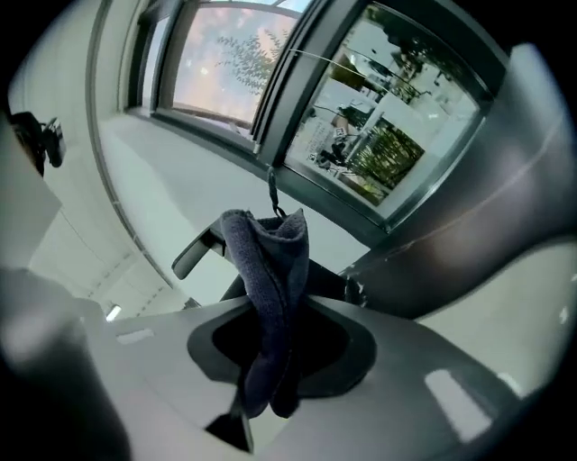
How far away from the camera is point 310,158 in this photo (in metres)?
0.501

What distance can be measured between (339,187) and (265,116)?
1.266 ft

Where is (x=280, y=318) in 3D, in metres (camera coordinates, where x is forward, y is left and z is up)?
(0.077, 0.003, -0.058)

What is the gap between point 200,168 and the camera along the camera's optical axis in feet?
1.416

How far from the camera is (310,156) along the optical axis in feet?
1.630

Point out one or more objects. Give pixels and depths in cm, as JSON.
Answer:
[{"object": "dark grey-blue terry cloth", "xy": [267, 297], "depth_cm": 7.6}]

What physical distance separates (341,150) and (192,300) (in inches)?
120.59

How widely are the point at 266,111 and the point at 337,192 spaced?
38.9 centimetres

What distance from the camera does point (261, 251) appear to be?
0.278ft

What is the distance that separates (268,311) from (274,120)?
48.5cm

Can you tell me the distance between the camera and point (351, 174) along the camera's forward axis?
0.504 meters

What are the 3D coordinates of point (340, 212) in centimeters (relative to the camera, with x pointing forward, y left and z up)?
(45.2, -19.1, 4.8)

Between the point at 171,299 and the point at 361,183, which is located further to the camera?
the point at 171,299

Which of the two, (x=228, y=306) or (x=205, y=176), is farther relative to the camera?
(x=205, y=176)

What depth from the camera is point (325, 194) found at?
48.8 centimetres

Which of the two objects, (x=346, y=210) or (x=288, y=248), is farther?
(x=346, y=210)

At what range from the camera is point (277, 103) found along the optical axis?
0.332 meters

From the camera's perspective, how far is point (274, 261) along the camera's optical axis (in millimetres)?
86
